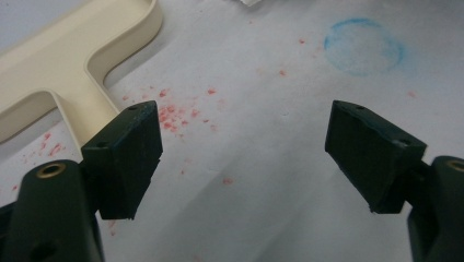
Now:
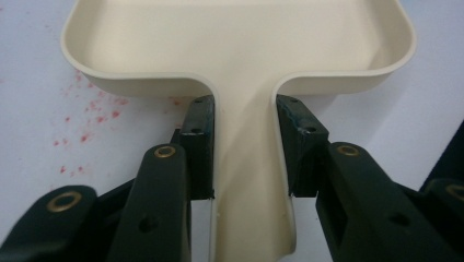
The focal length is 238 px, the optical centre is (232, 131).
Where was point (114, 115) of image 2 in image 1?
hidden
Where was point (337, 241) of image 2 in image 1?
on the gripper
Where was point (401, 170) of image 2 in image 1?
out of view
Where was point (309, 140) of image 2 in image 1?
on the gripper
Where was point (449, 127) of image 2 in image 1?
out of view
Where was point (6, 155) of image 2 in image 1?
out of view
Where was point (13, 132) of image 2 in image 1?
out of view
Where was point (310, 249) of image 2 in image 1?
out of view
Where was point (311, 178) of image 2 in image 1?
on the gripper
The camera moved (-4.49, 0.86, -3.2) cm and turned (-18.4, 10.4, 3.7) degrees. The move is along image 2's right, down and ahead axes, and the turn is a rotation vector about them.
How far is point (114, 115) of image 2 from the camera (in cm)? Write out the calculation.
In image 1: hidden, so can't triangulate
Depth ≈ 15.1 cm
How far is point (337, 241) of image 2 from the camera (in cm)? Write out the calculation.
In image 1: it moves with the camera, so can't triangulate
Depth ≈ 6.1 cm
